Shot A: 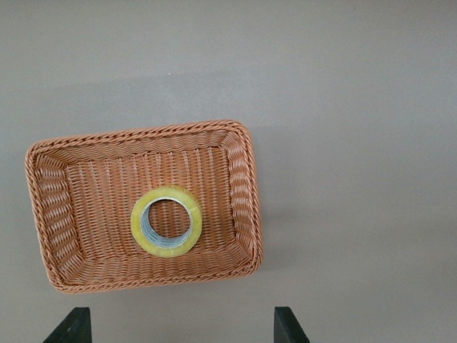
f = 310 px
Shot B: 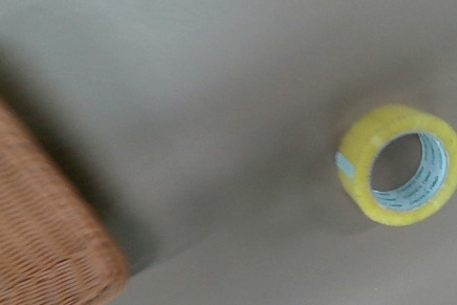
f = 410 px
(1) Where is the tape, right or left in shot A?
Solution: Left
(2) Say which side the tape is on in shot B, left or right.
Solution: Right
